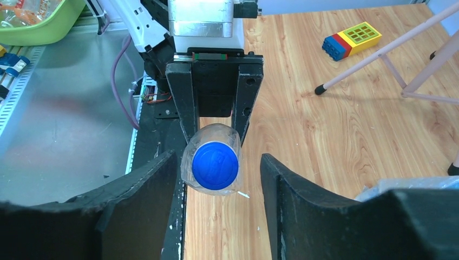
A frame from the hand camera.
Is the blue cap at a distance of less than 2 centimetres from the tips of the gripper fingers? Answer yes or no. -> Yes.
